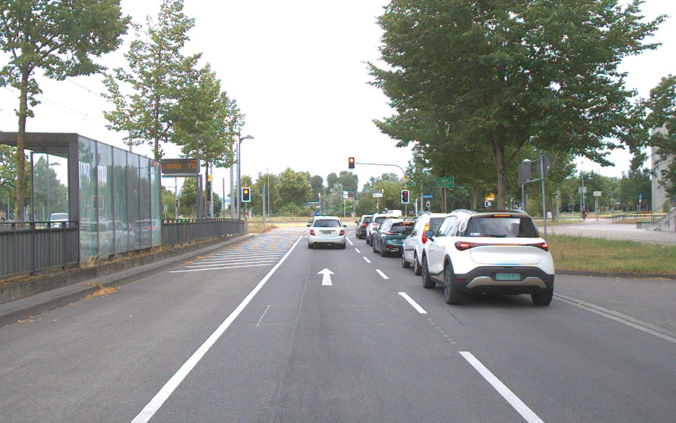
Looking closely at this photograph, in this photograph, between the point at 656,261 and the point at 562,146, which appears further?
the point at 562,146

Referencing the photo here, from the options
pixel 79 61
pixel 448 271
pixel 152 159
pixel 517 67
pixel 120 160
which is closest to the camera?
pixel 448 271

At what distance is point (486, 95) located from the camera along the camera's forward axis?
23.4 meters

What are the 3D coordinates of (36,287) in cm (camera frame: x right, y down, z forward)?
(-520, 125, 1148)

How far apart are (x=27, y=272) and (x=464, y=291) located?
7561 millimetres

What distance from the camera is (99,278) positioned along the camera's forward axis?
47.4ft

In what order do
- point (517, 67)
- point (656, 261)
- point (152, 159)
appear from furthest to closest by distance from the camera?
1. point (517, 67)
2. point (152, 159)
3. point (656, 261)

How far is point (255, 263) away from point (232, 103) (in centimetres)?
1310

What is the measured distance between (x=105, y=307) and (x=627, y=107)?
1898cm

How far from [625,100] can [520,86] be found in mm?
4952

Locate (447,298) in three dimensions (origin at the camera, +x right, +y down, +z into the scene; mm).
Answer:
(2024, 1543, 12338)

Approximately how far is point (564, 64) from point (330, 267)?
10442 mm

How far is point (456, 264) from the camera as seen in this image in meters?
11.4

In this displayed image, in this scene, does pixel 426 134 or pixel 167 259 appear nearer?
pixel 167 259

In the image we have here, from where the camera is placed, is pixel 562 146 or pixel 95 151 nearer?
pixel 95 151

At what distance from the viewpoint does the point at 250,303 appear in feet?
38.0

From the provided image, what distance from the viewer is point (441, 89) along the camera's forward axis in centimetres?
2266

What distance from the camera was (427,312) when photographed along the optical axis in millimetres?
10516

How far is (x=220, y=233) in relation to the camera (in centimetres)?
3337

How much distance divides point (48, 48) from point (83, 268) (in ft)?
14.1

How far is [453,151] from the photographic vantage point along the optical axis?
2995cm

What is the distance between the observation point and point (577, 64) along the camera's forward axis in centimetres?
2382

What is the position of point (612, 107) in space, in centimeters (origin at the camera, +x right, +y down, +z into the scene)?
(939, -337, 2283)
